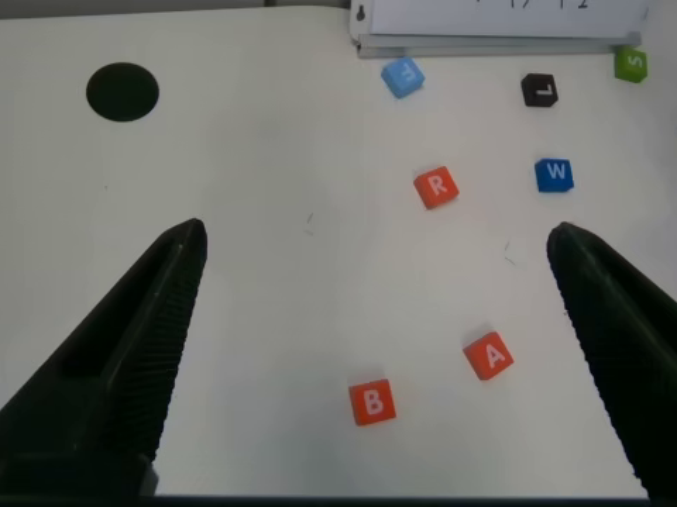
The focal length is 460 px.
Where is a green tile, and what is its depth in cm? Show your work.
Position in the image: (629, 62)
Edge pixels: (631, 47), (631, 82)
Span in the image = 82 - 47 = 35 px
Actual span ~ 3.8 cm
Distance = focal length * actual span / span in the image = 460 * 3.8 / 35 = 49.9 cm
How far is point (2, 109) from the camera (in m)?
0.367
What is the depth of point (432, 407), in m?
0.369
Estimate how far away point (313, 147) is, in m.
0.411
